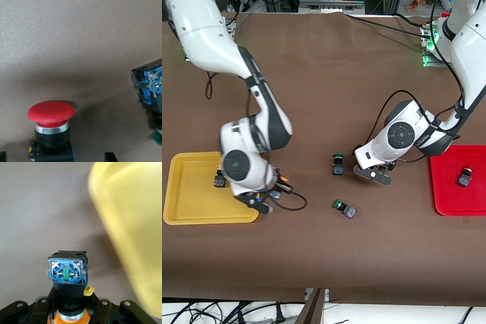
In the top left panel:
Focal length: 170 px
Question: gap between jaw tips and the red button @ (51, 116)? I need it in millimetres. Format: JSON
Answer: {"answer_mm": 48}

